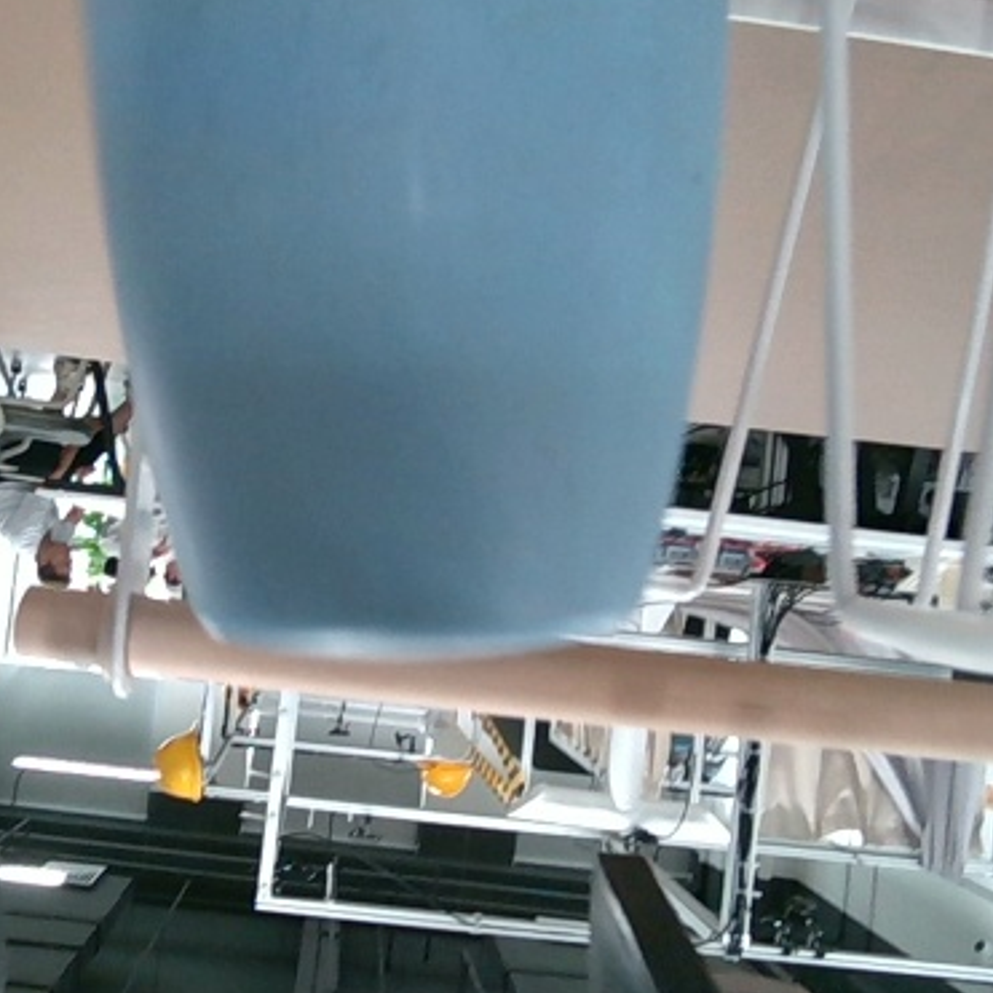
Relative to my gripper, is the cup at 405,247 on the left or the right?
right
